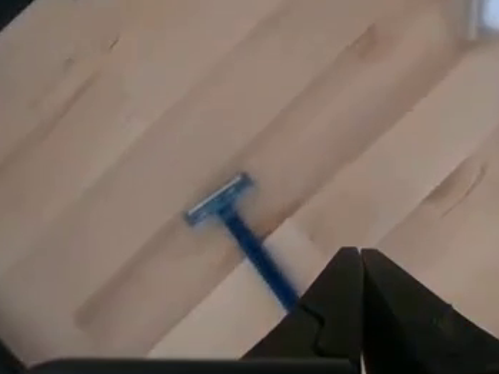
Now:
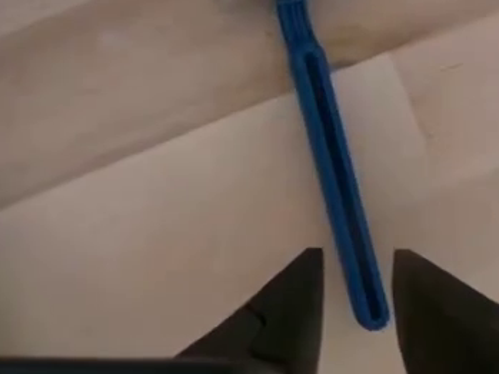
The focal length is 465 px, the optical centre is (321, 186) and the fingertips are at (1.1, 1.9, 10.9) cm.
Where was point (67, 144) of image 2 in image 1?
[145, 329]
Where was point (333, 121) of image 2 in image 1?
[271, 265]
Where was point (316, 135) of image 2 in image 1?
[264, 273]
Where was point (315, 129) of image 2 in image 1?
[263, 270]
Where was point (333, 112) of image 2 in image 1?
[268, 259]
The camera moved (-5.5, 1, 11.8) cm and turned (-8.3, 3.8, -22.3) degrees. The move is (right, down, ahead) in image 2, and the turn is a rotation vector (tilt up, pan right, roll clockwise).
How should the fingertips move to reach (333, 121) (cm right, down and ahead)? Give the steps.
Same point in image 1: (271, 265)
Lens distortion: small
With the camera's turn undone = (271, 265) rotated by (8.3, -3.8, 22.3) degrees = (228, 168)
Parallax in x = 228 - 333 = -105 px
Pixels from centre = 228 - 321 = -93 px
Depth = (focal length * move right - pixels from centre * move ahead) / parallax = (465 * (-5.5) - (-93) * 11.8) / (-105) = (-2557.5 - (-1097.4)) / (-105) = -1460.1 / (-105) = 13.9 cm
Right of the camera = (x - centre x) * depth / focal length = (333 - 321) * 13.9 / 465 = 0.4 cm
Down from the camera = (y - centre y) * depth / focal length = (121 - 186) * 13.9 / 465 = -1.9 cm
Offset = (right, down, depth) - fingertips = (0.4, -1.9, 13.9) - (1.1, 1.9, 10.9) = (-0.7, -3.8, 3.0) cm
Would closing now pinch that exact spot? no
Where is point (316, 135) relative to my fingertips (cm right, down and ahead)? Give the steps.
Same point in image 1: (264, 273)
Lens distortion: small
With the camera's turn undone = (264, 273) rotated by (8.3, -3.8, 22.3) degrees = (218, 173)
Parallax in x = 218 - 316 = -98 px
Pixels from centre = 218 - 321 = -103 px
Depth = (focal length * move right - pixels from centre * move ahead) / parallax = (465 * (-5.5) - (-103) * 11.8) / (-98) = (-2557.5 - (-1215.4)) / (-98) = -1342.1 / (-98) = 13.7 cm
Right of the camera = (x - centre x) * depth / focal length = (316 - 321) * 13.7 / 465 = -0.1 cm
Down from the camera = (y - centre y) * depth / focal length = (135 - 186) * 13.7 / 465 = -1.5 cm
Offset = (right, down, depth) - fingertips = (-0.1, -1.5, 13.7) - (1.1, 1.9, 10.9) = (-1.2, -3.4, 2.8) cm
Would closing now pinch that exact spot? no
